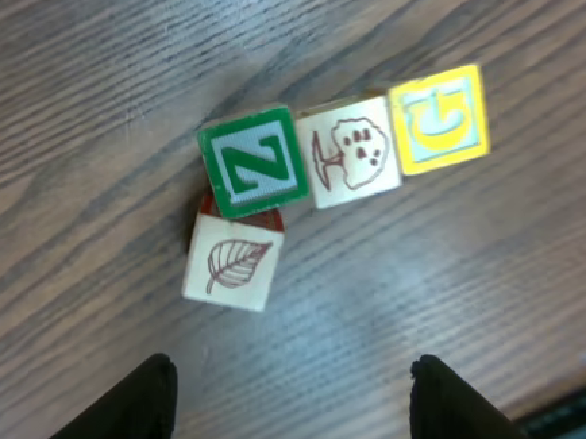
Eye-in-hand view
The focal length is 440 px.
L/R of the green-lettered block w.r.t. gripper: Left.
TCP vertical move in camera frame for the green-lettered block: Up.
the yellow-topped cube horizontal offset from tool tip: 47 millimeters to the right.
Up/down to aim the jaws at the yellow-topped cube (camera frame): Up.
